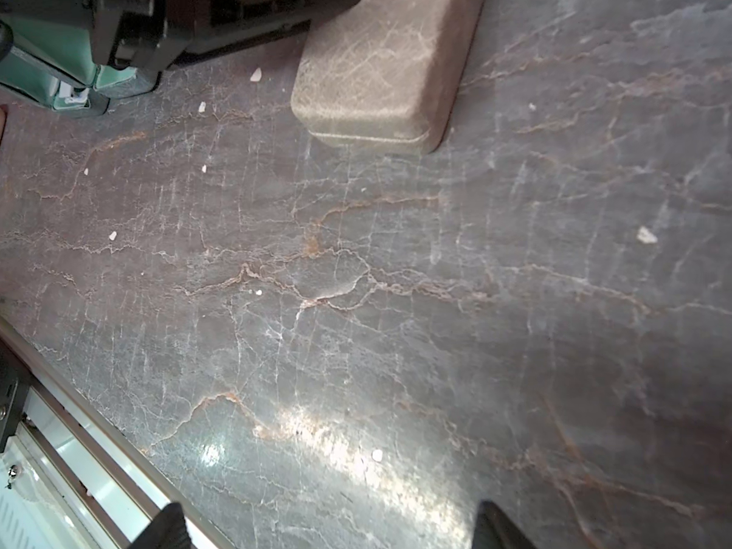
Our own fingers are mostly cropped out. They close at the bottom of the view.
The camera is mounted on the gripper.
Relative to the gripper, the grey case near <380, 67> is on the right.
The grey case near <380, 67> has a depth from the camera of 16.5 cm.
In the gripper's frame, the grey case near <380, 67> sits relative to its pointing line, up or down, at 9.2 cm up.
